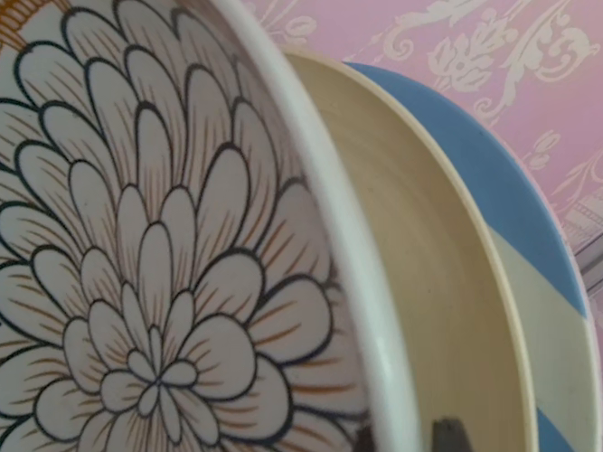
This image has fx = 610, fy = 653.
The spot at 208,290 is at a depth of 15cm.
In camera coordinates, the spot at 513,237 has a depth of 17cm.
Going straight from the spot at 208,290 to the spot at 181,70 covers 5cm.
Seen from the camera, the spot at 42,38 lies at a depth of 16cm.
In this image, the depth of the spot at 181,70 is roughly 14cm.
The depth of the spot at 4,79 is 18cm.
Relative to the camera, the spot at 202,241 sits at a depth of 15cm.
The depth of the spot at 571,371 is 17cm.
